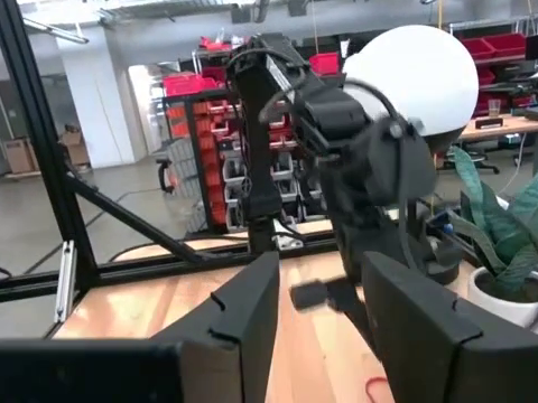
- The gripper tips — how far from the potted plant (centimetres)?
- ~37 centimeters
